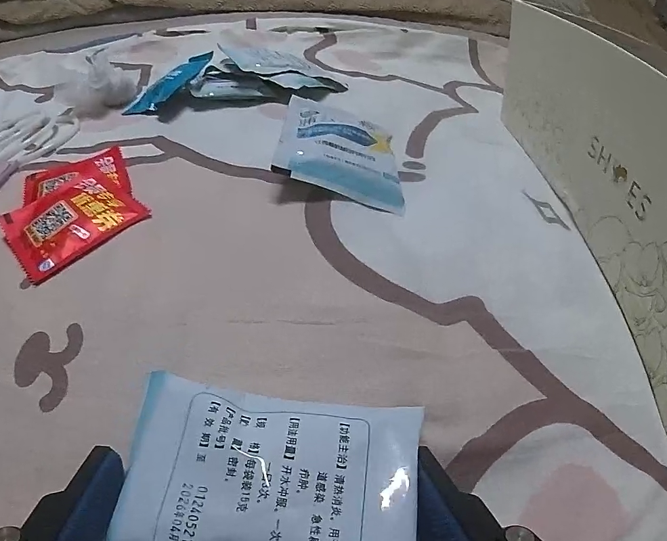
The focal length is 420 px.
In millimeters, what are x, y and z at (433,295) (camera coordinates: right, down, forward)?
(40, 9, 165)

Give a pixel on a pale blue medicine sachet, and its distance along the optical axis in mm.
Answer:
[265, 498], 93 mm

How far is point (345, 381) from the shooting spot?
0.434 ft

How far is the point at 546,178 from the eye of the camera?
10.36 inches

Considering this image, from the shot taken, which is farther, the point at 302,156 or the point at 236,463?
the point at 302,156

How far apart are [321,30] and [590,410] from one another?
0.423 meters

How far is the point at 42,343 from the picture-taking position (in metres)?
0.129

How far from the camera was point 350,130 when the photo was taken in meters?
0.224

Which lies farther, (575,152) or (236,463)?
(575,152)

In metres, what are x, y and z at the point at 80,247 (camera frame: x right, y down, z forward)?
(-0.114, -0.014, 0.167)

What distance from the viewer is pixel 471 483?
0.359 ft

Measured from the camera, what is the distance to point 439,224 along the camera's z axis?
0.655ft

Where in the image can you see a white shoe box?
(665,228)

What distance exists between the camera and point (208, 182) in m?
0.210

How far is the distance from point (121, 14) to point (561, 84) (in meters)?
0.770

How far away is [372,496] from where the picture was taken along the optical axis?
0.095m

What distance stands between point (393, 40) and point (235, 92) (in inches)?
8.16

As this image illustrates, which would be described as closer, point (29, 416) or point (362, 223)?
point (29, 416)

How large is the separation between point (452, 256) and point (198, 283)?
10.9cm
